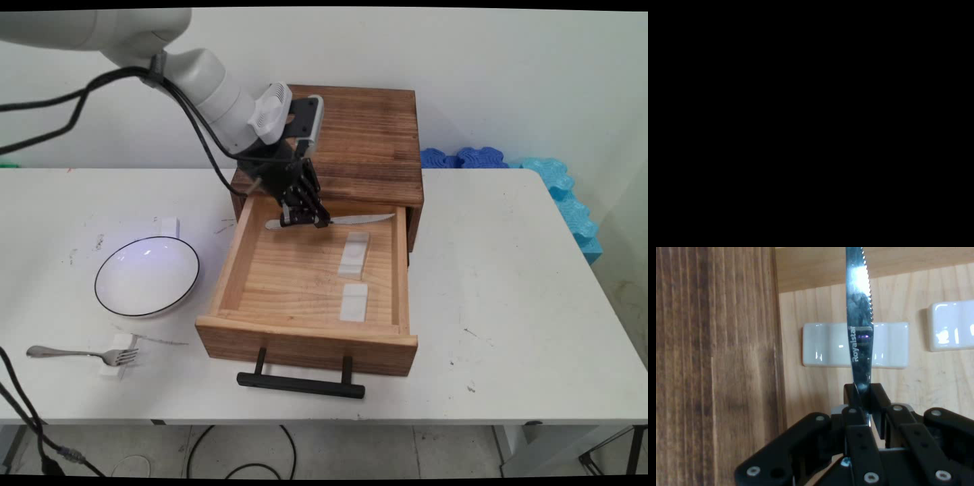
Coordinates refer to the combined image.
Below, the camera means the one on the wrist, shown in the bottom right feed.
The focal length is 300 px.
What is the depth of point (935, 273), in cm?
30.5
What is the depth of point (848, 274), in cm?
17.6
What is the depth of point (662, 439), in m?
0.220
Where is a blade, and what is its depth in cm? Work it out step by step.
Location: (858, 322)
Edges: (846, 322), (872, 321)
Size in the image = √((872 − 846)² + (322 − 321)²) = 26 px
True size ≈ 1.5 cm
Distance = focal length × true size ÷ size in the image = 300 × 1.5 ÷ 26 = 17.3 cm
